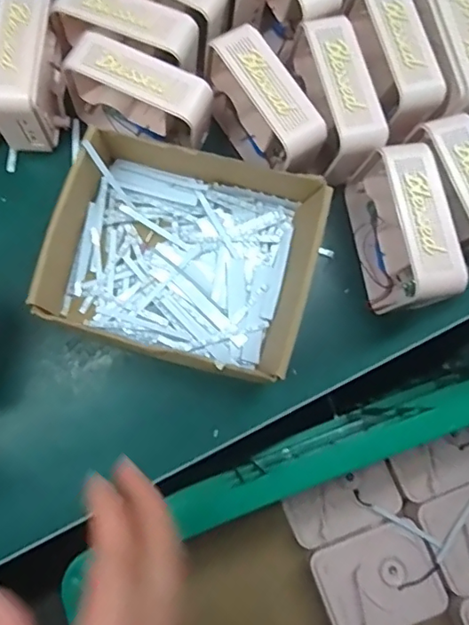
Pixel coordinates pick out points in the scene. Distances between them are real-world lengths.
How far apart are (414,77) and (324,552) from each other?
1.625 ft

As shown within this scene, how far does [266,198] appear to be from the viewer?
507 millimetres

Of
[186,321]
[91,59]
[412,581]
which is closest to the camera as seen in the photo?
[91,59]

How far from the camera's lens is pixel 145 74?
0.416m

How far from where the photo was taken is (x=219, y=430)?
492 mm

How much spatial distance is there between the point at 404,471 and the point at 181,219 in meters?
0.395

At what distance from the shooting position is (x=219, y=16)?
450mm

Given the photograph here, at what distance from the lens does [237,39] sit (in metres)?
0.433

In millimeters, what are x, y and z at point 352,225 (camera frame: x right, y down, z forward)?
(111, -85, 522)

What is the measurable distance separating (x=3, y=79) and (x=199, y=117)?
16.3 centimetres

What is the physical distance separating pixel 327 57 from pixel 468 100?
0.408 ft

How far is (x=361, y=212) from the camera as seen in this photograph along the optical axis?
51.7 centimetres

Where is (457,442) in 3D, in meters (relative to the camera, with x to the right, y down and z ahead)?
(0.250, 0.144, 0.657)

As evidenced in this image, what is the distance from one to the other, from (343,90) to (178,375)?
0.934ft

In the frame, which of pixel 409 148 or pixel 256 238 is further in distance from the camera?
pixel 256 238

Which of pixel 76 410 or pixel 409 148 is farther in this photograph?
pixel 76 410

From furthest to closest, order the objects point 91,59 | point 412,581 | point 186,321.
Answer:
point 412,581
point 186,321
point 91,59

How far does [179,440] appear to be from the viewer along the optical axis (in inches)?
19.34

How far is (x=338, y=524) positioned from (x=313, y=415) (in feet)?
0.411

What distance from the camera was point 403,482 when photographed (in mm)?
658

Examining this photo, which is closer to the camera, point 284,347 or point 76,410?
point 284,347

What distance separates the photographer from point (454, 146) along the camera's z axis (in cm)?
43.1

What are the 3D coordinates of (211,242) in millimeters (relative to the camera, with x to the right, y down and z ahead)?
(-22, -65, 492)
